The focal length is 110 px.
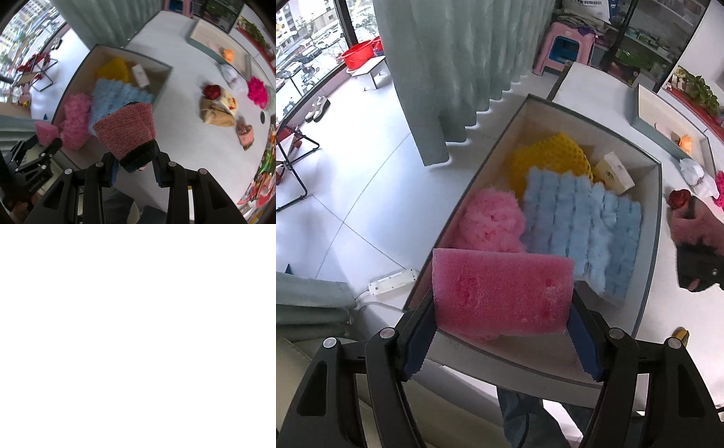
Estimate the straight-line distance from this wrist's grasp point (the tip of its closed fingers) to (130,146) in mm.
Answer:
54

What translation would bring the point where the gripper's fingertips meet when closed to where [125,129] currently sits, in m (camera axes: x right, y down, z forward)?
(-0.009, -0.028, -0.047)

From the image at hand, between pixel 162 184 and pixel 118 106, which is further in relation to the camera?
pixel 118 106

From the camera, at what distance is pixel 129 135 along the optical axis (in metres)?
0.080

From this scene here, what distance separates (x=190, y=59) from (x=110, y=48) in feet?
0.796

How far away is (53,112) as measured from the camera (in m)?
0.999

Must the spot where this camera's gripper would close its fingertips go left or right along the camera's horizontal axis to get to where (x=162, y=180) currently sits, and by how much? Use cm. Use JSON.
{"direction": "right", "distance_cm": 1.7}

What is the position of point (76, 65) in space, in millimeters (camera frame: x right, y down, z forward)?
(-702, -615, 1006)

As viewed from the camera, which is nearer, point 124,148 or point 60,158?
point 124,148

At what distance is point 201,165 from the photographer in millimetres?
235

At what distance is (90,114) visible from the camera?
0.244 meters

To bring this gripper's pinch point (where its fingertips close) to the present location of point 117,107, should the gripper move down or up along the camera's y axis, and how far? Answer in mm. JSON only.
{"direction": "up", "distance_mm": 59}

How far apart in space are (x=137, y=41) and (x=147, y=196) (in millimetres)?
503

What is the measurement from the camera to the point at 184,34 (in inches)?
10.96

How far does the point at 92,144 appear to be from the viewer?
0.286m

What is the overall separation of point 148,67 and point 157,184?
30.4 centimetres

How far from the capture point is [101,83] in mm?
240

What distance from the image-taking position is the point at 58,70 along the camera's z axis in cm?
107.3

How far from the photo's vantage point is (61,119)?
235 millimetres

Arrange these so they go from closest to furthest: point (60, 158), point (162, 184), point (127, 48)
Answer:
point (162, 184) < point (127, 48) < point (60, 158)

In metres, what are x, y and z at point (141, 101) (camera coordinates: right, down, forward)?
(0.013, -0.034, 0.214)

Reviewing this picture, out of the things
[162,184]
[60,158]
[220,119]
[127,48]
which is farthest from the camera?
[60,158]

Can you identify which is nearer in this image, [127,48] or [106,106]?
[106,106]

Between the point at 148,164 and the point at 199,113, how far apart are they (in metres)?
0.195

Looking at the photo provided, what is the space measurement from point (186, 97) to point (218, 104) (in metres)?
0.105

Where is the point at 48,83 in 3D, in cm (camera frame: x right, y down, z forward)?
(-125.4, -48.9, 108.0)

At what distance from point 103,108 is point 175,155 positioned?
0.699 ft
